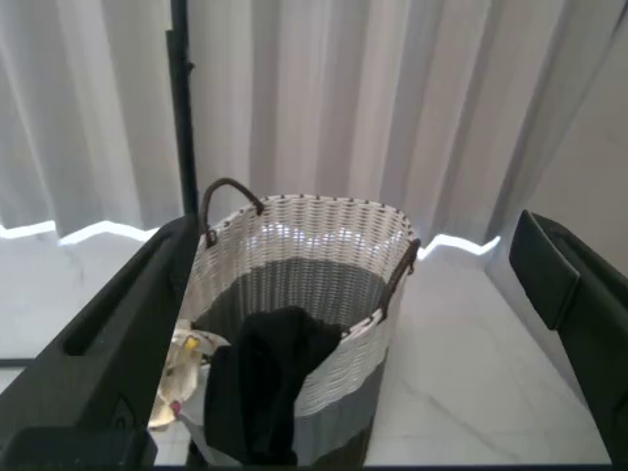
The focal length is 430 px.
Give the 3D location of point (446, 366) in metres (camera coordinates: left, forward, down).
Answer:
(-0.340, 1.074, 0.336)

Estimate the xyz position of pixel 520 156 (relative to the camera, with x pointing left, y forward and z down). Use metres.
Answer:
(-0.651, 1.316, -0.251)

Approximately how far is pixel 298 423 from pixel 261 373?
0.565 feet

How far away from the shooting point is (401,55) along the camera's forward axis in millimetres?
1123

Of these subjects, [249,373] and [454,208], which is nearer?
[249,373]

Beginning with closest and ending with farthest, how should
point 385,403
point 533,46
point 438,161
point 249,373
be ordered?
point 249,373 < point 385,403 < point 533,46 < point 438,161

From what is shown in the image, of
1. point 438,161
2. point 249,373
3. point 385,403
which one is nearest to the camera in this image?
point 249,373

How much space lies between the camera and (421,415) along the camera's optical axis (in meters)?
0.95

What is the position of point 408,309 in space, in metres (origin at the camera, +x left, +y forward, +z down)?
(-0.275, 1.224, 0.214)

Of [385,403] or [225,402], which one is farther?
[385,403]

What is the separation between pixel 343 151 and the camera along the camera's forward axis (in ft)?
4.31

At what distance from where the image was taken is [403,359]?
1.07 metres

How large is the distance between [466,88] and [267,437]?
108.0cm

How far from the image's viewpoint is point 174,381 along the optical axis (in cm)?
43.6

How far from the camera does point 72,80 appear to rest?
1.12 metres

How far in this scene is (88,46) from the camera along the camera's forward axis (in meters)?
1.06

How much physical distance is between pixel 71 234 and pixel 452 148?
3.999 ft

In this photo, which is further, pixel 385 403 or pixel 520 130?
pixel 520 130

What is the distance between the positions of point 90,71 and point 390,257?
0.91 meters

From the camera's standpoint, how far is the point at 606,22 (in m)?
1.09

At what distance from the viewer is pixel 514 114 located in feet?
4.05

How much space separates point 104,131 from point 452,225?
3.726 ft

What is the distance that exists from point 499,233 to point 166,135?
1.13 m
